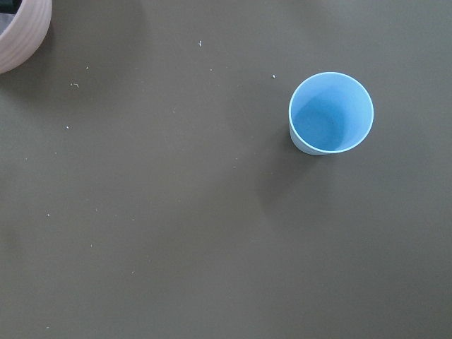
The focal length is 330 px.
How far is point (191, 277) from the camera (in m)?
0.380
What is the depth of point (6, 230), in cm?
40.2
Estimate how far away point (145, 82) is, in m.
0.407
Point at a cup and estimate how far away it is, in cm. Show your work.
Position in the image: (330, 106)
Endpoints: (289, 113), (373, 113)
Apparent size = 373 - 289 = 84 px
Real size ≈ 8.7 cm
Distance from the camera = focal length × real size / apparent size = 330 × 8.7 / 84 = 34.2 cm
